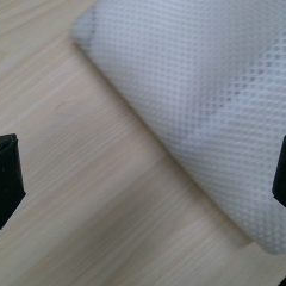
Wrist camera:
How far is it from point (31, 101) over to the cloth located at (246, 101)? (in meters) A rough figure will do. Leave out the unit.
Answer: 0.14
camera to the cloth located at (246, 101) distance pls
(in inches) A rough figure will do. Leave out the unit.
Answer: 6
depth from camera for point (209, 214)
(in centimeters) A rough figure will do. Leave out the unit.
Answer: 17
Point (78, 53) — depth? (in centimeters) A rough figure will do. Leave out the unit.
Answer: 19
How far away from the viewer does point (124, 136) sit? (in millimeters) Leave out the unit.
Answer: 178
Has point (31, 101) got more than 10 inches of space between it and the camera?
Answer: nope
